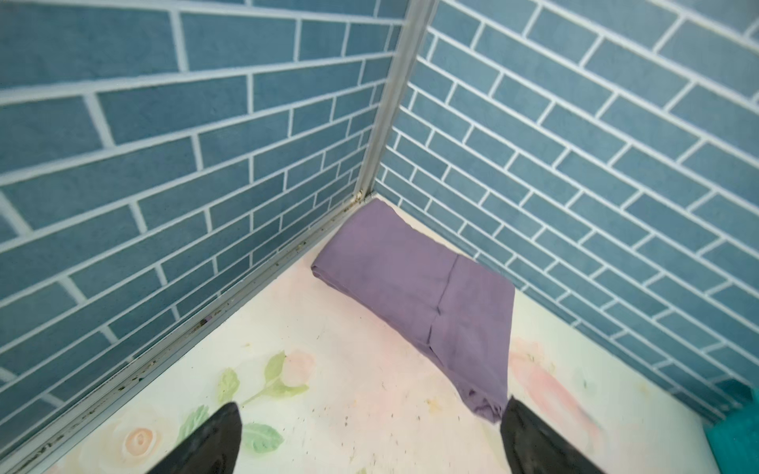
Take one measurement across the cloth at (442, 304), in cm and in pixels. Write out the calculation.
True size ≈ 36.7 cm
Edges: (346, 221), (507, 360)
Size in pixels = √((507 − 346)² + (360 − 221)²) = 213 px
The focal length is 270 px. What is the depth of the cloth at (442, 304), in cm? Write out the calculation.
Distance from the camera = focal length × true size ÷ size in pixels = 270 × 36.7 ÷ 213 = 46.5 cm
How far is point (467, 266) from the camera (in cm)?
55.6
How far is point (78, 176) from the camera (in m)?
0.185
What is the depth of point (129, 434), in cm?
25.6
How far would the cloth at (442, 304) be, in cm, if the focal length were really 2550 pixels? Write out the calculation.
Distance from the camera = focal length × true size ÷ size in pixels = 2550 × 36.7 ÷ 213 = 439.4 cm
